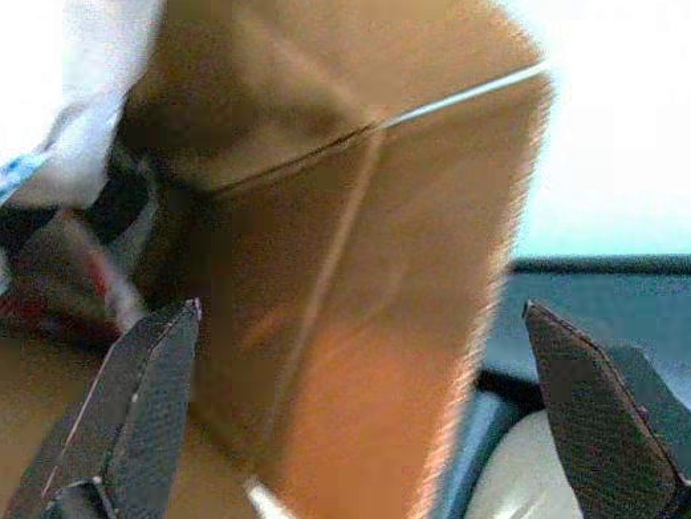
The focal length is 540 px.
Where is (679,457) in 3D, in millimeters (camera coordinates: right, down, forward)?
(42, 25, 71)

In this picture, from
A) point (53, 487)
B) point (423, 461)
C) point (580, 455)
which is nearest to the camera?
point (53, 487)

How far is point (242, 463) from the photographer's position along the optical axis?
0.896 feet

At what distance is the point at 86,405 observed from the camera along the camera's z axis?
2.96 inches

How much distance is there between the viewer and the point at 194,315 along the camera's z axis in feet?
0.356

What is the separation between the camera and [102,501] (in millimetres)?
66

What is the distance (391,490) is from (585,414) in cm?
13.0

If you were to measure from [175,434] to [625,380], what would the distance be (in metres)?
0.074

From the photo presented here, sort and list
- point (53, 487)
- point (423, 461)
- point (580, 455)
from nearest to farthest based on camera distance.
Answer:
point (53, 487), point (580, 455), point (423, 461)

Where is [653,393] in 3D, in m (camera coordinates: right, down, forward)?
(0.045, 0.019, 0.081)

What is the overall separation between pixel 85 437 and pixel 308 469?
7.16 inches

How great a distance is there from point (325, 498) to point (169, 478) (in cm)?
14.8

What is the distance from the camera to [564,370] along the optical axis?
3.84 inches

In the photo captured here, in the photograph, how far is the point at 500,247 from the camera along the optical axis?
8.94 inches

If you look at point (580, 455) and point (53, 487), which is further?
point (580, 455)

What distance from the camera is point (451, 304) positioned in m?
0.231

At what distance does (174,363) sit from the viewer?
0.295 ft

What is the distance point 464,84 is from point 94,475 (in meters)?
0.250

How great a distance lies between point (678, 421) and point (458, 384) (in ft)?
0.444

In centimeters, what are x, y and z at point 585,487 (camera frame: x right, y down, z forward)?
(3.9, 3.7, 9.0)

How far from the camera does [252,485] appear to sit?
25.9 cm

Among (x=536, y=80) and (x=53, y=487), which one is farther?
(x=536, y=80)
